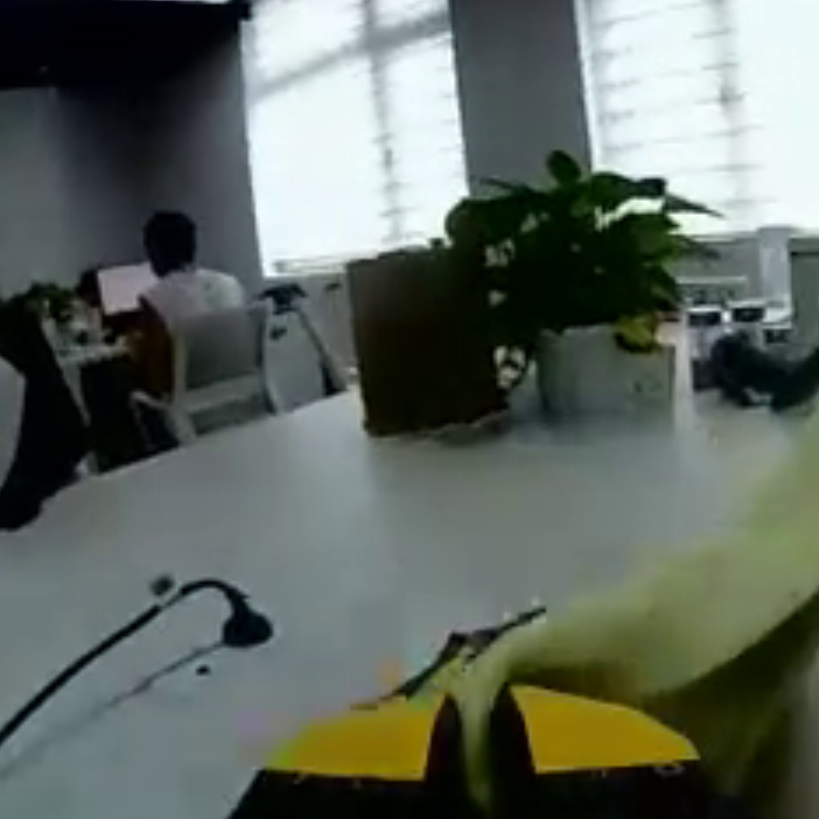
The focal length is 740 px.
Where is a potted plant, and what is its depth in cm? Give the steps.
Position in the image: (575, 253)
Endpoints: (543, 394), (584, 174)
Apparent size = √((584 − 543)² + (394 − 174)²) = 224 px
Actual size ≈ 31.5 cm
Distance = focal length × actual size ÷ apparent size = 740 × 31.5 ÷ 224 = 104.1 cm
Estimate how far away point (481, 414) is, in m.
1.096
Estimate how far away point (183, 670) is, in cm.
45.9
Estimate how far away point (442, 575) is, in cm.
59.0
